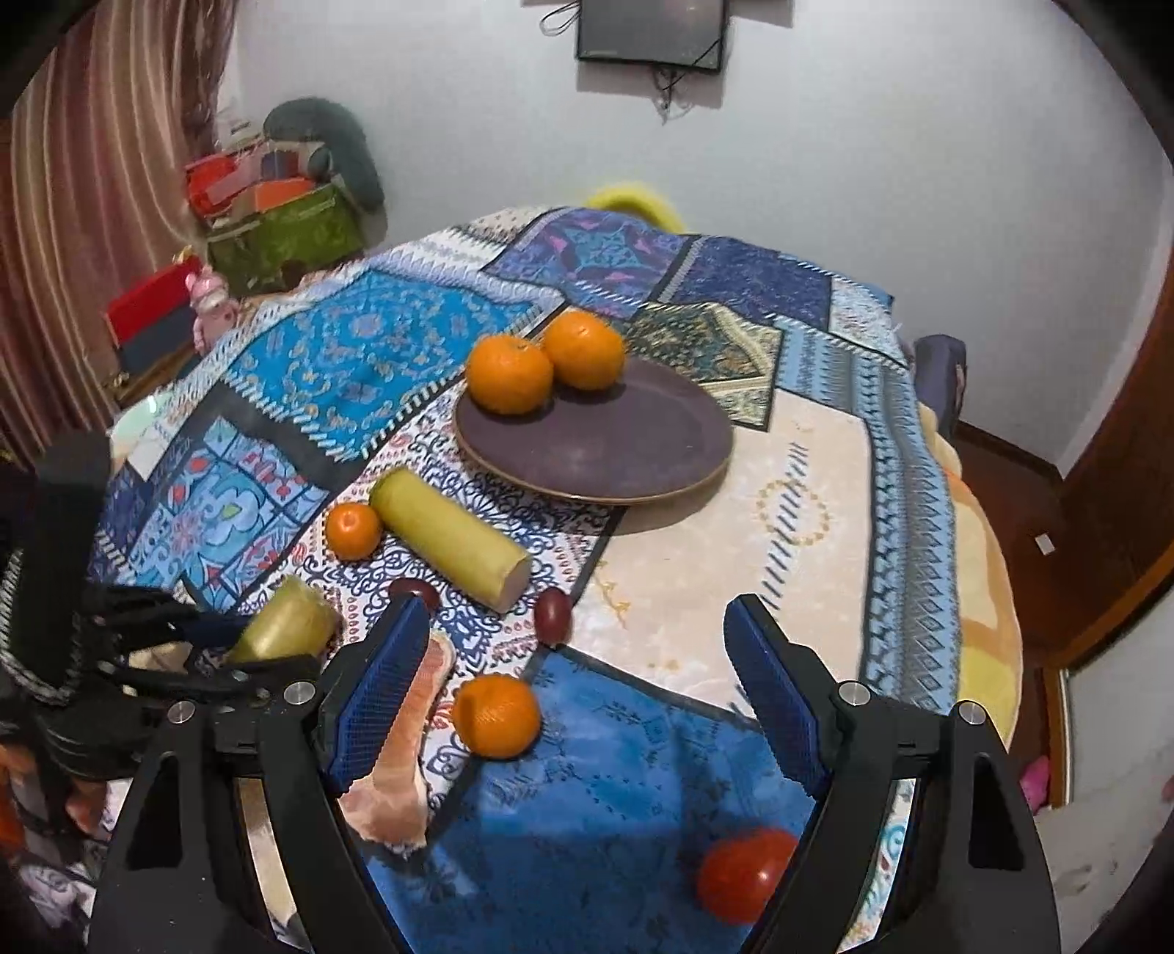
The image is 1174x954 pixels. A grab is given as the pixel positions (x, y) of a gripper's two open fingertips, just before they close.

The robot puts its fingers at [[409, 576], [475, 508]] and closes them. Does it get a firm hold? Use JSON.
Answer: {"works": true}

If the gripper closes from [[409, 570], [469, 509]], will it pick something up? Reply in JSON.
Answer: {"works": true}

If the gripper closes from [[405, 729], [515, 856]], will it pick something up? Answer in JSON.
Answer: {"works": false, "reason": "misses"}

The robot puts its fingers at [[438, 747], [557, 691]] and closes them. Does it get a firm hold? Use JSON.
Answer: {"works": true}

